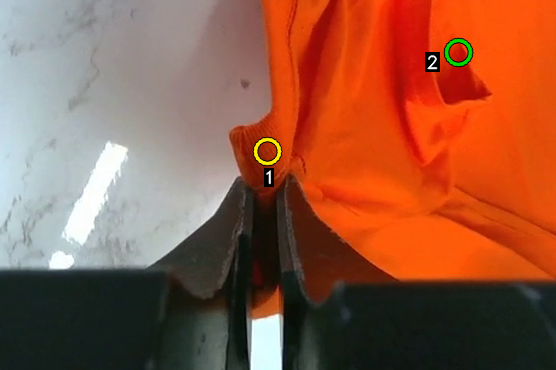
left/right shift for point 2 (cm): right by 12.0
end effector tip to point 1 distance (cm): 2.4
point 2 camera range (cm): 29.7
